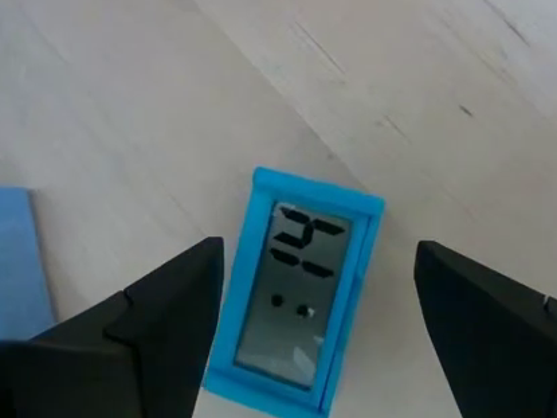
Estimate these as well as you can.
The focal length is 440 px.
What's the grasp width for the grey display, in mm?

21 millimetres.

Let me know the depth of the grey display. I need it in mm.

115 millimetres.

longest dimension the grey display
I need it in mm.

45 millimetres.

